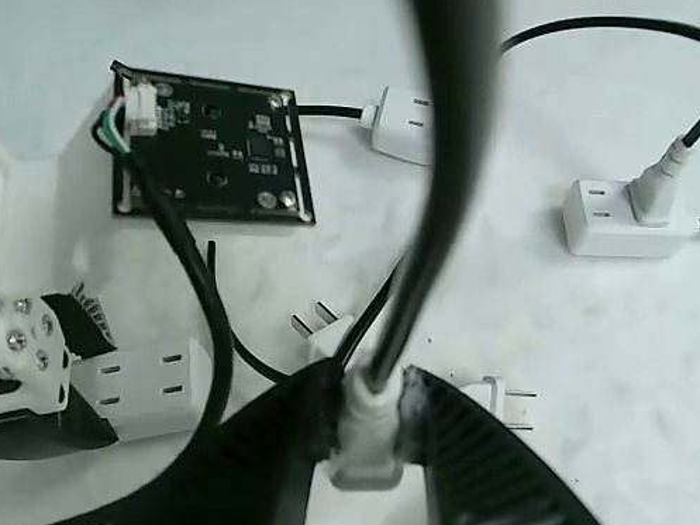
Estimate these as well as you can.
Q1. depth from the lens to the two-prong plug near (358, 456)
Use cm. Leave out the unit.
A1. 12.5

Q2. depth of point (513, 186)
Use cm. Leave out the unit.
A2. 28.8

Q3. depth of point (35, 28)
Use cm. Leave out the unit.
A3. 35.6

